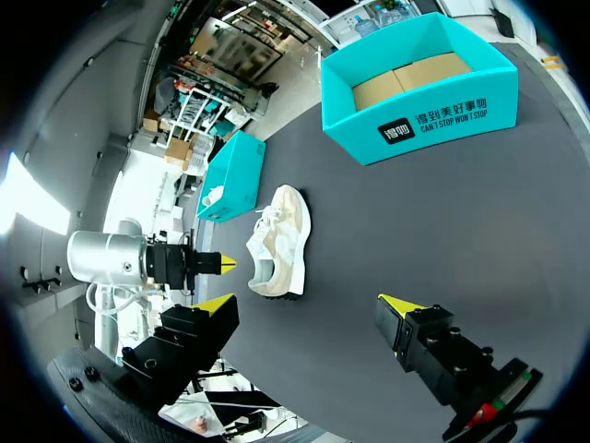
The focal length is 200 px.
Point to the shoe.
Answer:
[278, 242]

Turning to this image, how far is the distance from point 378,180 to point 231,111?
3529 millimetres

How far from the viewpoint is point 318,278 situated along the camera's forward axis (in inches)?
16.68

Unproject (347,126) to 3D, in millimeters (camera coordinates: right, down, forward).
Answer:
(66, -167, 288)

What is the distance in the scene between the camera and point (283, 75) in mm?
2952

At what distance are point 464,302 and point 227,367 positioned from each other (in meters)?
2.281

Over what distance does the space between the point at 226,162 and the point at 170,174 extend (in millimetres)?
4400

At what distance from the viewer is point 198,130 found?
10.877ft

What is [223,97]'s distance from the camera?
256.8cm

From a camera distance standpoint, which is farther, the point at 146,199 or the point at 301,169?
the point at 146,199

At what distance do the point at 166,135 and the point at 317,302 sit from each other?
5479 millimetres

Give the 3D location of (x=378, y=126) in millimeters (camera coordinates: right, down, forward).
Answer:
(118, -168, 277)

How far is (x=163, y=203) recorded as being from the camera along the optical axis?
3.776 metres

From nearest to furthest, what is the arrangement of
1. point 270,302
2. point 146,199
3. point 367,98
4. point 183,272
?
1. point 183,272
2. point 367,98
3. point 270,302
4. point 146,199

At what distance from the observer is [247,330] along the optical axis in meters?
0.582

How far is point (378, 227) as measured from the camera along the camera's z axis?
350 mm

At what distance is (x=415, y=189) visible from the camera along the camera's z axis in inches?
12.16

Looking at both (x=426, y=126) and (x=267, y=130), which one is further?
(x=267, y=130)
